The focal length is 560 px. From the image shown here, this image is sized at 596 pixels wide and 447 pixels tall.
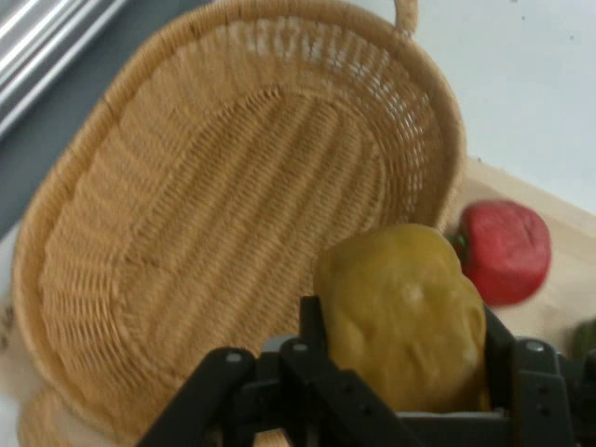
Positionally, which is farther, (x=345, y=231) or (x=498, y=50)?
(x=498, y=50)

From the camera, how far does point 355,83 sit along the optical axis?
490 millimetres

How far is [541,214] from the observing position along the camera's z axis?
1.542 ft

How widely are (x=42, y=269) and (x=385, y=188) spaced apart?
268 millimetres

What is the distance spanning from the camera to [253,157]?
47.9cm

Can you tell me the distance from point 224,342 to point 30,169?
496 millimetres

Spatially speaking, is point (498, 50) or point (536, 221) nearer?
point (536, 221)

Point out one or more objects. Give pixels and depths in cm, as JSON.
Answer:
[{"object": "yellow pepper", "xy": [402, 311], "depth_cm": 15.2}, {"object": "red pepper", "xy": [505, 250], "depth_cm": 39.6}, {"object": "empty basket", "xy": [140, 242], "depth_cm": 45.1}]

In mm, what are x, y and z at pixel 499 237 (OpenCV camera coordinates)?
(142, 10, 399)

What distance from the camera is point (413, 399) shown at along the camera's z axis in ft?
0.467

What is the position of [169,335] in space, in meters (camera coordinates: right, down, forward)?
(-0.097, 0.085, 0.426)

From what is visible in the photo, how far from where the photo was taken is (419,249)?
0.164 metres

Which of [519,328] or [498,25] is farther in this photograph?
[498,25]

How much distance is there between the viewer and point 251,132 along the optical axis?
487 millimetres

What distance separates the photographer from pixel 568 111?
1.652 ft

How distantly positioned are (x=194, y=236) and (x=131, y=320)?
80 mm

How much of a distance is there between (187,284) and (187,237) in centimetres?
3.9

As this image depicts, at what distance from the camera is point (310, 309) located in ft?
0.538
